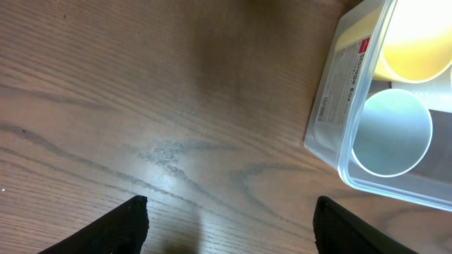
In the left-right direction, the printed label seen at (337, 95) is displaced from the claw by 105 mm right.
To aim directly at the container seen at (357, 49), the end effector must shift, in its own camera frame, up.
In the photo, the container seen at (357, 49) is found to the right of the gripper.
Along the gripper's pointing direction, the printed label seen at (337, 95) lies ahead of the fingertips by 138 mm.
